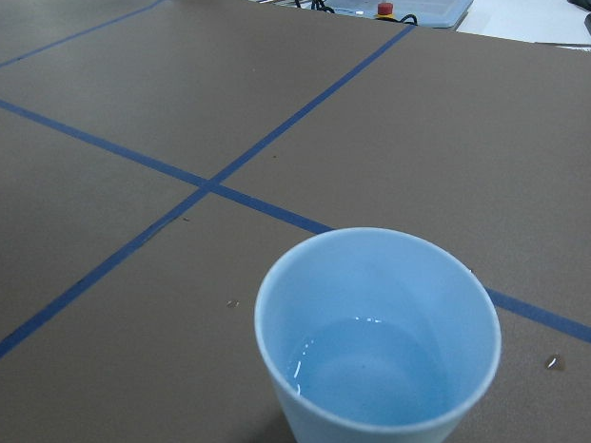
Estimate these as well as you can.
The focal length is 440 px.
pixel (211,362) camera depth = 9 inches
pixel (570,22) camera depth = 33 inches
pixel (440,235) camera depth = 11 inches
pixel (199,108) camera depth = 17 inches
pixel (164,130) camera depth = 16 inches
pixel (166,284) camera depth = 10 inches
